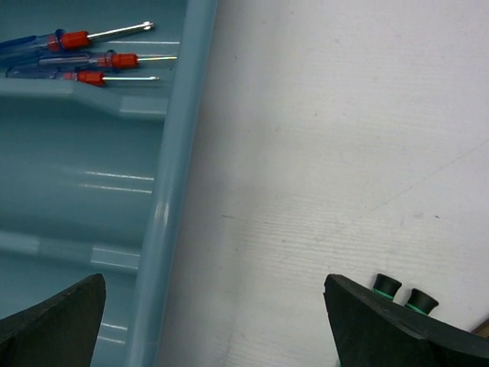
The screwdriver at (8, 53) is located 35.7 centimeters from the end effector's fingertips.
